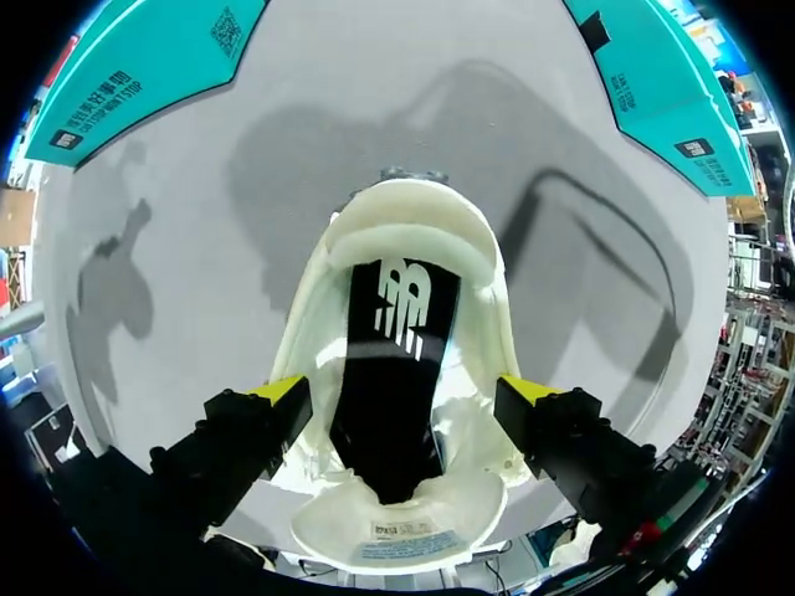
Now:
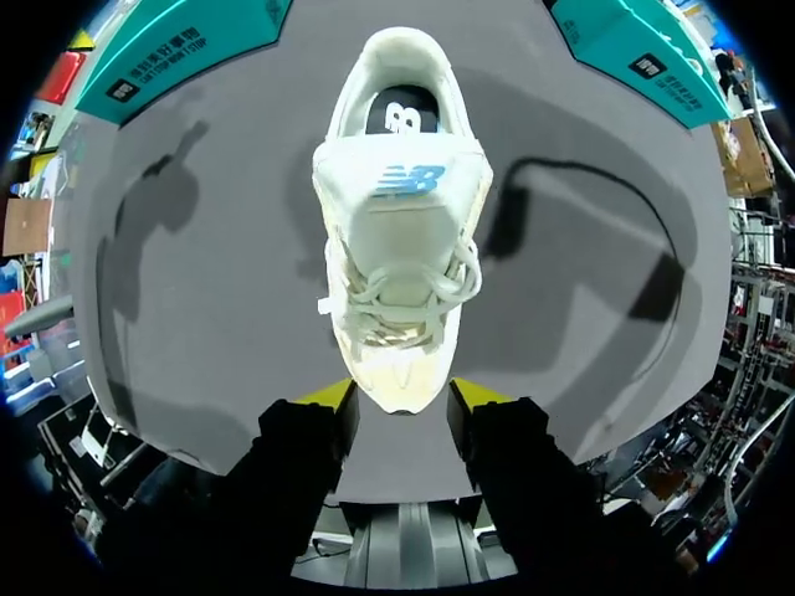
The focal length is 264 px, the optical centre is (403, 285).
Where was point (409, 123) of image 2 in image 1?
[414, 290]
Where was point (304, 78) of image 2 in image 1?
[264, 153]
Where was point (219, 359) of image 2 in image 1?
hidden
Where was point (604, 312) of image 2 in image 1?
hidden
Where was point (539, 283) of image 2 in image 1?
hidden
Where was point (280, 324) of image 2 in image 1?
hidden
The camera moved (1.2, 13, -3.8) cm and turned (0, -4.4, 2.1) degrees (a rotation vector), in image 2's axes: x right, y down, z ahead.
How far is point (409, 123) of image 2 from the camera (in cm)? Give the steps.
In image 1: (414, 290)
Lens distortion: too large to triangulate
Depth ≈ 18.2 cm
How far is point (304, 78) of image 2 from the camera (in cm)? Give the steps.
In image 1: (264, 153)
Lens distortion: too large to triangulate
Depth ≈ 20.7 cm
